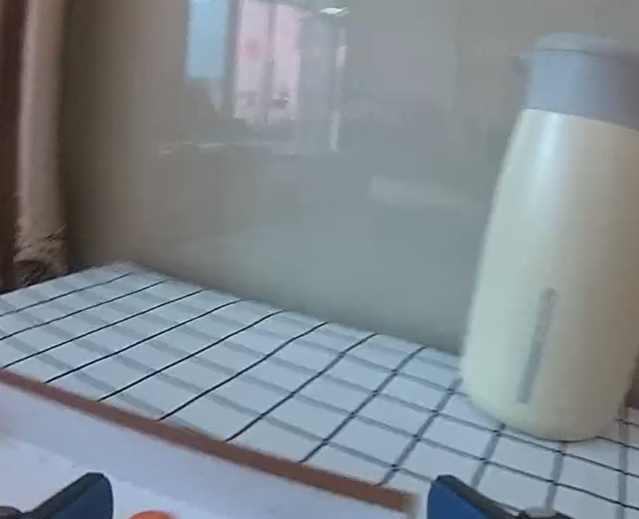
(1) Distance from the spot at [377, 445] to the spot at [476, 137], in centimeters? Use a full sentence.
Solution: Going straight from the spot at [476, 137] to the spot at [377, 445] covers 27.7 centimetres.
(2) Depth reading at the spot at [321, 513], in centimeters? Use a full sentence.
Solution: From the viewpoint of this photo, the spot at [321, 513] is 23.8 centimetres away.
(3) the spot at [459, 145] further than 30 centimetres from cam
Solution: Yes.
(4) What's the depth of the spot at [444, 348] in this frame, in centimeters? Use a full sentence.
Solution: The distance between the camera and the spot at [444, 348] comes out to 51.5 centimetres.
(5) How far from the camera would you say the spot at [476, 137] is, in centimeters? Use a full sentence.
Solution: From the lens, the spot at [476, 137] is about 47.9 centimetres away.
(6) i need the depth for the spot at [603, 424]
(Unit: centimeters) Use a full sentence.
Solution: The spot at [603, 424] lies at roughly 36.8 centimetres from the camera.
(7) Between the spot at [377, 445] and the spot at [536, 12], which is further from where the shot was taken? Use a full sentence.
Solution: Of the two, the spot at [536, 12] and the spot at [377, 445], the farther is the spot at [536, 12].
